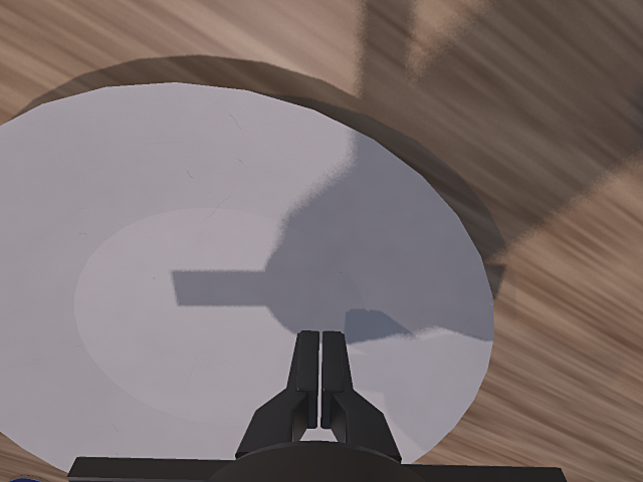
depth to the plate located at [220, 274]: 16 cm
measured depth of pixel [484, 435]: 22 cm
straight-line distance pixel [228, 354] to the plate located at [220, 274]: 4 cm
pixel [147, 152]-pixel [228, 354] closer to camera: pixel [147, 152]
